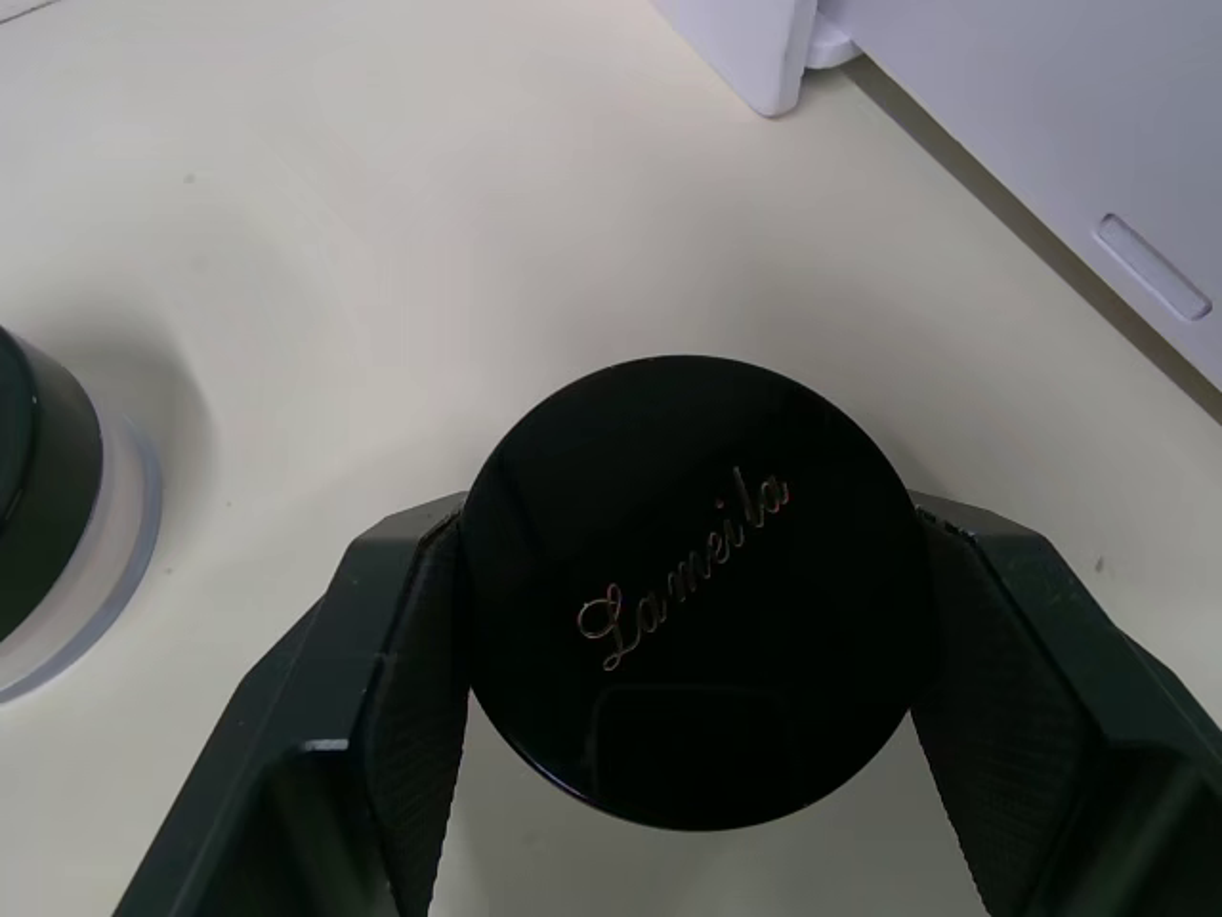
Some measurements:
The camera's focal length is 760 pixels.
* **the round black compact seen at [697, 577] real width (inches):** 1.8
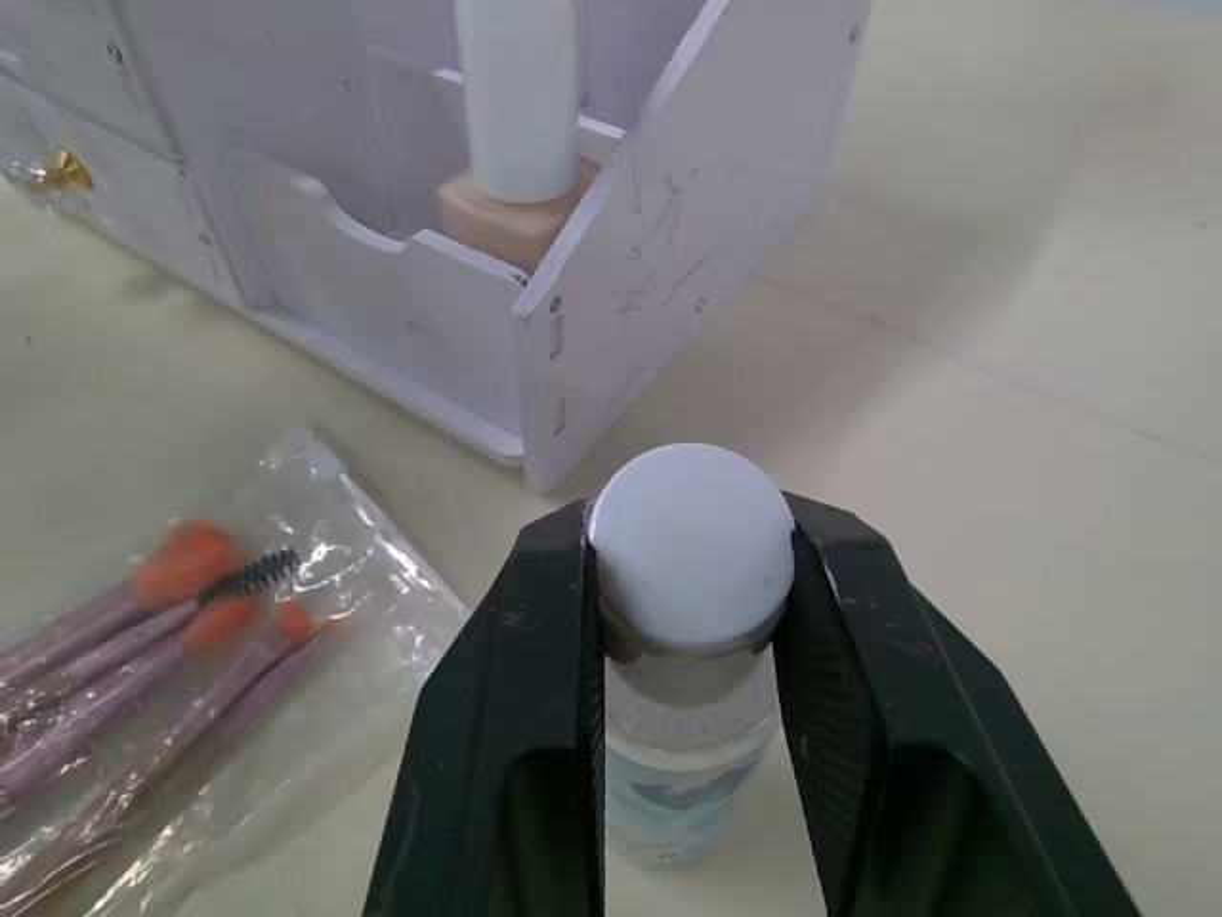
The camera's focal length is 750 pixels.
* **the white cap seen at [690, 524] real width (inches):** 0.8
